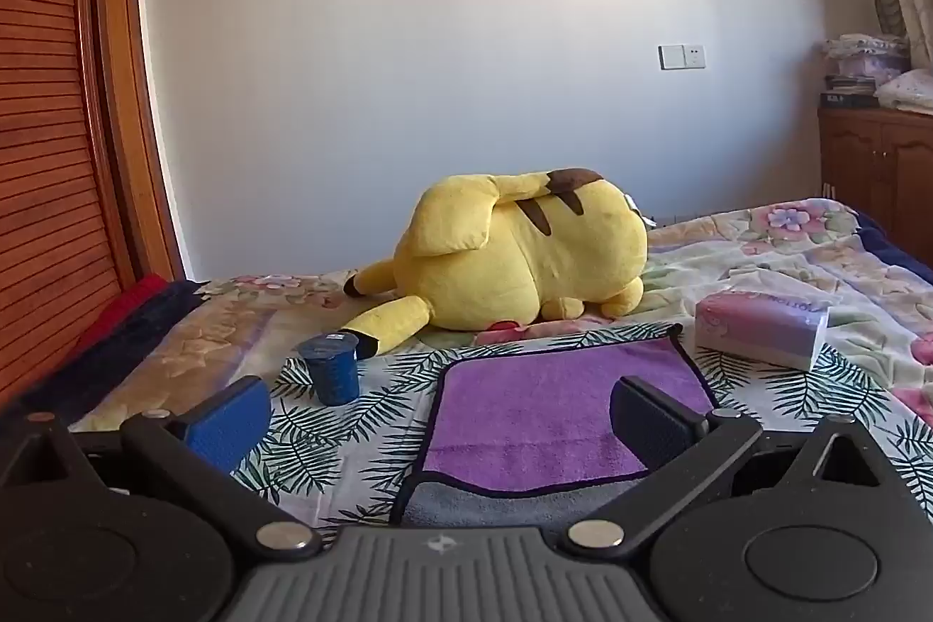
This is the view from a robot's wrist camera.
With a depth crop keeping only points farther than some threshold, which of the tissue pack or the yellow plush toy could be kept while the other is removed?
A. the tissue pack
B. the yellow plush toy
B
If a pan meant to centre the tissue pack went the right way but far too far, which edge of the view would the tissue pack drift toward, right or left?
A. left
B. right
A
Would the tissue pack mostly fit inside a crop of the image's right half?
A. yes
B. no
A
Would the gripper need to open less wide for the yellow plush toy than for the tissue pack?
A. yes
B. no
B
